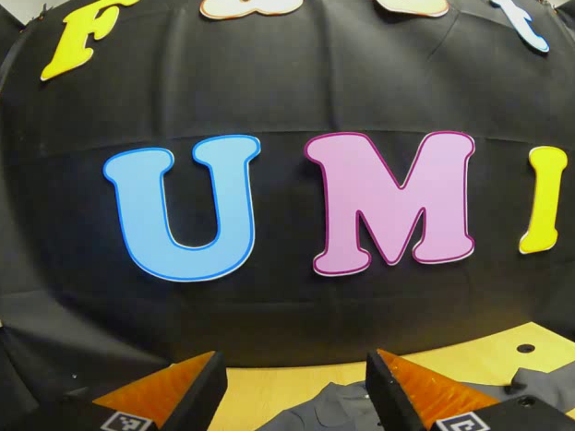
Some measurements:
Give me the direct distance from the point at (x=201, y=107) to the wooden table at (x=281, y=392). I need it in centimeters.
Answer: 71.9 cm
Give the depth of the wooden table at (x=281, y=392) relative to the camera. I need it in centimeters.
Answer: 56.0 cm
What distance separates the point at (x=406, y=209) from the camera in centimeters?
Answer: 55.3 cm
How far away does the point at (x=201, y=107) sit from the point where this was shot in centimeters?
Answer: 54.0 cm
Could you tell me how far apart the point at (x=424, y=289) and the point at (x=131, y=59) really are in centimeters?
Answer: 89.7 cm
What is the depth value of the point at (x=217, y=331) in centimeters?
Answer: 62.4 cm
